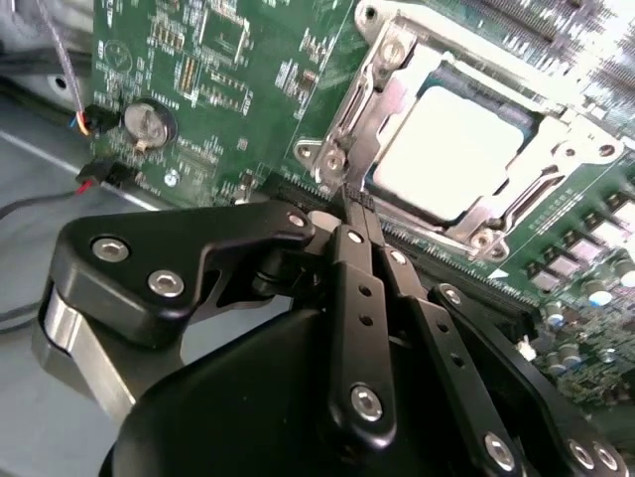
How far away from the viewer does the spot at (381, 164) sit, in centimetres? 15.0 cm
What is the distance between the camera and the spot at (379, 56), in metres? 0.129 m
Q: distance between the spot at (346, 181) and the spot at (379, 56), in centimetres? 4.9 cm
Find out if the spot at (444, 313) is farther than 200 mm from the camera no
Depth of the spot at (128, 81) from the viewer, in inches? 6.4 in
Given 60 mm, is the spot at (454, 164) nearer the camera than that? no
